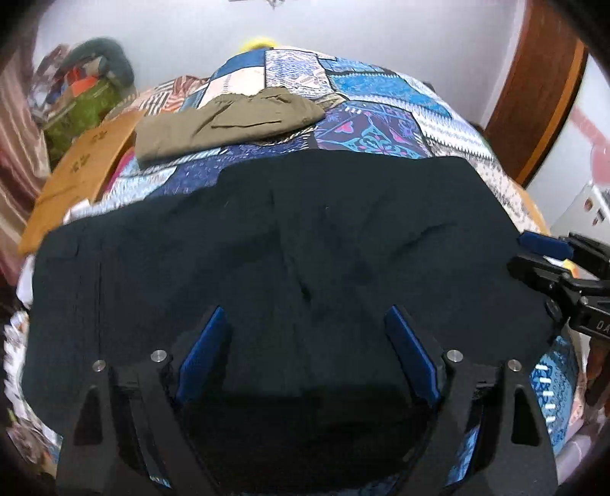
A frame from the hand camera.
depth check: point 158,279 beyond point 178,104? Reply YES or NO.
NO
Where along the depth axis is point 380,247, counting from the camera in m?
0.139 m
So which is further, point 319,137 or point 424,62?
point 424,62
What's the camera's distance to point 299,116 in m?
0.340 m
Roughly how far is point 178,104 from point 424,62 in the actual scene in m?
1.698 m
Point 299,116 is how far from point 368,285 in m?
0.317 m
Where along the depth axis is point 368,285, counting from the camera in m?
0.128 m
